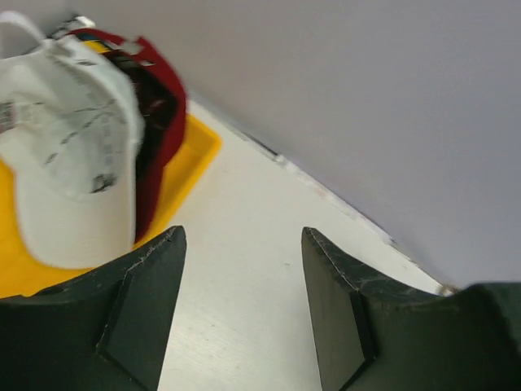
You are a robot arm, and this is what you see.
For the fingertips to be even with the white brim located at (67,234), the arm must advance 13.9 centimetres.
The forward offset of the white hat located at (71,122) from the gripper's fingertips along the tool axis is 28.6 centimetres.
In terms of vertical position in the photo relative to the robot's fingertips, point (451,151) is further up.
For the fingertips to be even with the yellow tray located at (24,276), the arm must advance 8.6 centimetres.
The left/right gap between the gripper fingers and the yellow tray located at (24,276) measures 27.3 centimetres to the left.
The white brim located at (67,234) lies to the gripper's left.
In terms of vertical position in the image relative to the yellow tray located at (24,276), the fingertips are further up.
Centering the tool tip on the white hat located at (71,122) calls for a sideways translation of 25.8 centimetres to the left.
